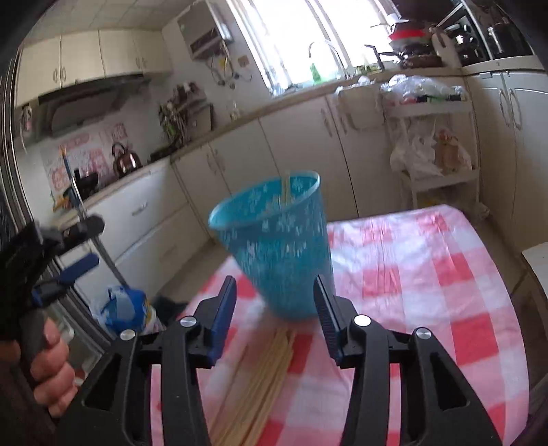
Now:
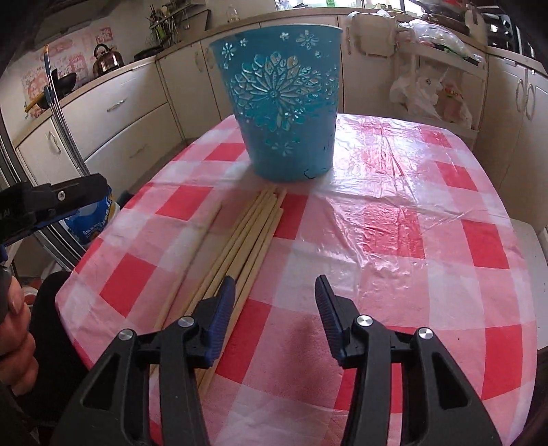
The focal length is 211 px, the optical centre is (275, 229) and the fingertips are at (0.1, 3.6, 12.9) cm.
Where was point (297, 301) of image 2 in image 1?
[304, 420]
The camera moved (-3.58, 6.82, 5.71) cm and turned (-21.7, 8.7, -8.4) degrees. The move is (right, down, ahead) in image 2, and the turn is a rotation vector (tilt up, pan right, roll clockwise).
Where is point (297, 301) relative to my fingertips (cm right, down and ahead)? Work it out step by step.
Same point in image 1: (304, 420)
Lens distortion: noticeable, but triangulation still works here
Without the rotation = (304, 420) rotated by (21.7, -8.7, 8.4) degrees = (252, 307)
Shift in x = 252 - 297 = -45 px
Pixels from centre = 252 - 275 = -23 px
Depth = (focal length * move right - pixels from centre * move ahead) / shift = (211 * (-3.58) - (-23) * 5.71) / (-45) = (-755.38 - (-131.33)) / (-45) = -624.05 / (-45) = 13.9 cm
Right of the camera: about 1.5 cm
Down from the camera: about 5.0 cm
Offset = (right, down, depth) - fingertips = (1.5, 5.0, 13.9) - (0.1, 3.6, 12.9) = (1.4, 1.4, 1.0) cm
Is that point where the fingertips would close? maybe
